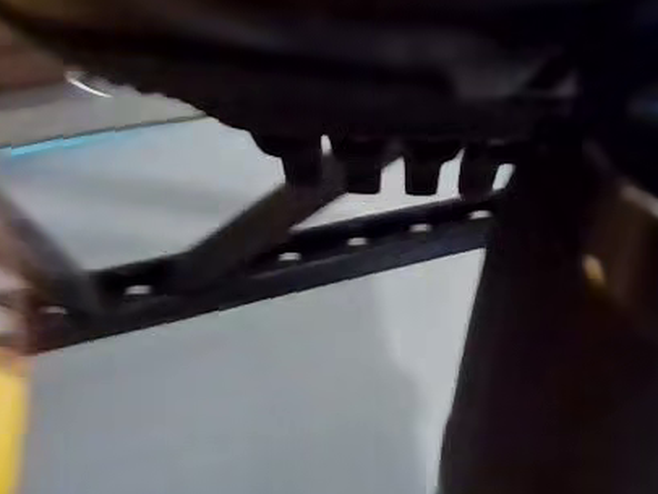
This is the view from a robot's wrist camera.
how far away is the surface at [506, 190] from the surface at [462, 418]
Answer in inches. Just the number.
1.4

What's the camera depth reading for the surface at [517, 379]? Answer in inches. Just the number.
2.4

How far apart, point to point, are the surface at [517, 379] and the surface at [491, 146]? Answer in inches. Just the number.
1.3

